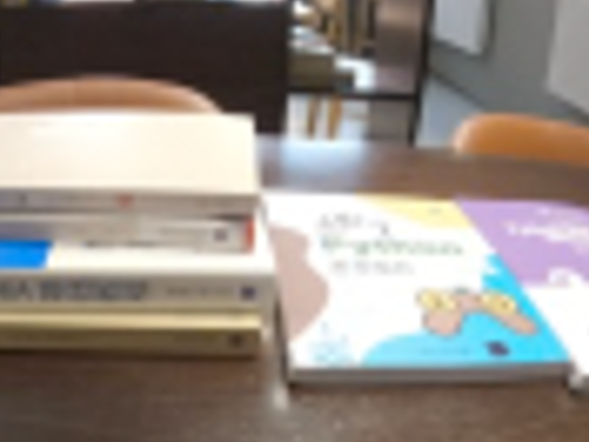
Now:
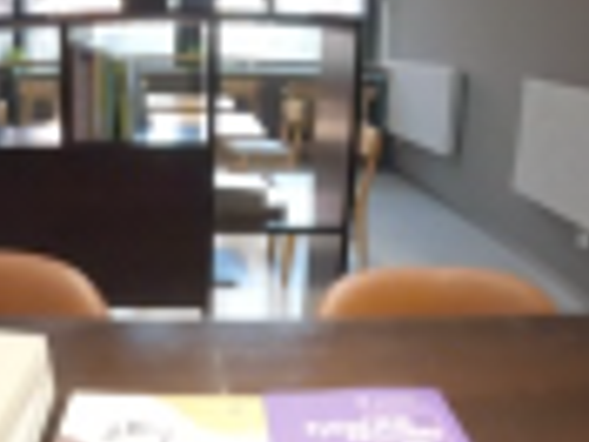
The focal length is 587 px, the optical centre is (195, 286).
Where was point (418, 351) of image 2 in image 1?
[559, 184]
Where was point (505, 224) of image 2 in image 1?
hidden
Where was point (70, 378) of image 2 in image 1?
hidden
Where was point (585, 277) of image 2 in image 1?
out of view
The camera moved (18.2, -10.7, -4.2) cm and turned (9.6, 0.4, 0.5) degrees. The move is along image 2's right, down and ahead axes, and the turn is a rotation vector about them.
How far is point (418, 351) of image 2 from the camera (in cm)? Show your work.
Match in image 1: (559, 184)
Lens distortion: too large to triangulate
Estimated depth ≈ 69.5 cm
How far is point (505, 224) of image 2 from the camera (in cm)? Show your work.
Match in image 1: hidden, so can't triangulate
Estimated depth ≈ 355.3 cm
